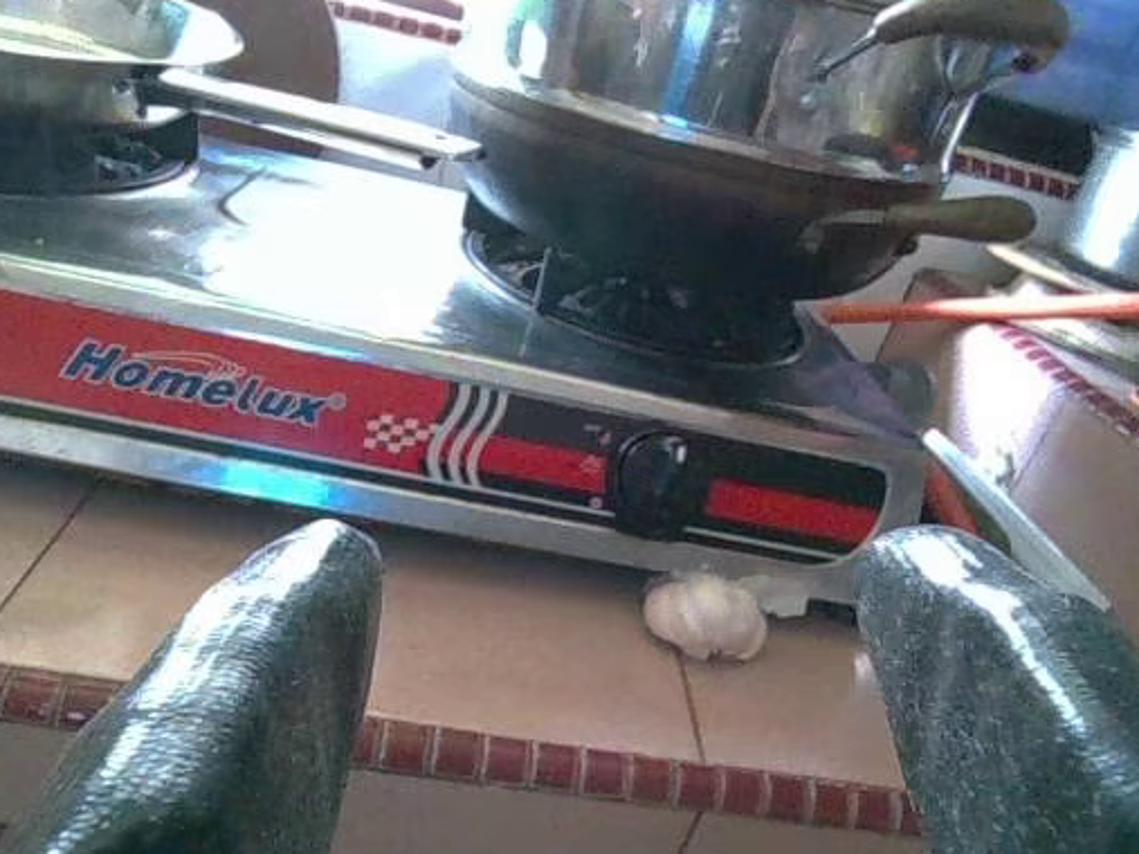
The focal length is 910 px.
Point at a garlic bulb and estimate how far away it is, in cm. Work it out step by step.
Location: (706, 614)
Edge pixels: (643, 616), (764, 616)
Size in the image = 764 - 643 = 121 px
Real size ≈ 5.4 cm
Depth = focal length × real size / size in the image = 910 × 5.4 / 121 = 40.6 cm
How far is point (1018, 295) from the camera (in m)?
0.704
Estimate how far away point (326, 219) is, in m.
0.535
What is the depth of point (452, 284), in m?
0.483
